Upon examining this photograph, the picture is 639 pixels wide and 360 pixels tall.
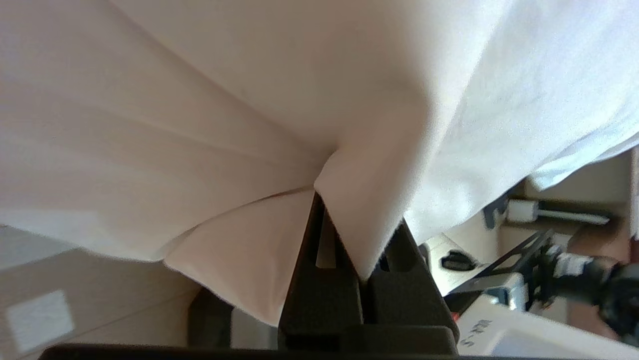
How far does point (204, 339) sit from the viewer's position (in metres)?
0.545

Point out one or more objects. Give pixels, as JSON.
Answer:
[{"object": "duvet", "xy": [359, 200]}]

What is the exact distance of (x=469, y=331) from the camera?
423 mm

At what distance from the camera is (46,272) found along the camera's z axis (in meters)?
0.509

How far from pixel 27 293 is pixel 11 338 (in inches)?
2.59

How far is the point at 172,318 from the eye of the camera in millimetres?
639

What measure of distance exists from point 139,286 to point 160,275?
39 mm

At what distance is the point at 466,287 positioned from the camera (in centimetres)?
53.5

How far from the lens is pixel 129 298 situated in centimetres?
58.7

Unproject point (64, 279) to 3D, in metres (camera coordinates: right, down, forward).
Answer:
(-0.422, 0.153, 0.524)

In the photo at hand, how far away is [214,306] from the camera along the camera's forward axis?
52.1 centimetres

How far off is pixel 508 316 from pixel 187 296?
566 millimetres

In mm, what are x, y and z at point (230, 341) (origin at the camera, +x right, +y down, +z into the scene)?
(-134, 226, 471)

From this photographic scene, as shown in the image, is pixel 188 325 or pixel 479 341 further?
pixel 188 325

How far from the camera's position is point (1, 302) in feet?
1.575

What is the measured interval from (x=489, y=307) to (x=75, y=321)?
2.152 ft

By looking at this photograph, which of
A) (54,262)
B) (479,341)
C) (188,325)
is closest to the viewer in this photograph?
(479,341)

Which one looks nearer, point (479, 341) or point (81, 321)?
point (479, 341)
